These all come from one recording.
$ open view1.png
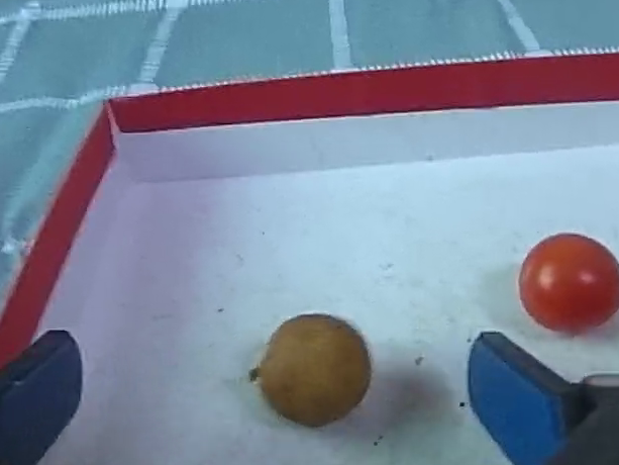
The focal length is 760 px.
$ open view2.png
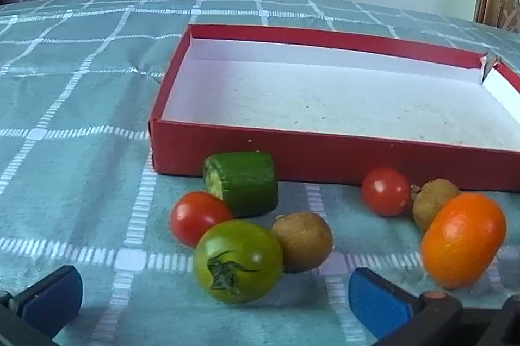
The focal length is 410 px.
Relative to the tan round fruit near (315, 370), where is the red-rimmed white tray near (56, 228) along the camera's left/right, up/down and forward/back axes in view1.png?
7.1 centimeters left, 2.7 centimeters up, 4.4 centimeters forward
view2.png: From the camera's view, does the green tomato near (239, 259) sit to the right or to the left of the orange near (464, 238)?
Left
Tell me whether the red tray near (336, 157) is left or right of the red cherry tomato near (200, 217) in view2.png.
Right
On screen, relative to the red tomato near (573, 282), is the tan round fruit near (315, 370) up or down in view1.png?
Down
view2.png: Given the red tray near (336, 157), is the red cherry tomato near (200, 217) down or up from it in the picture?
Down
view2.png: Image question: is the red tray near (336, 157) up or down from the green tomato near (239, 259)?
Up
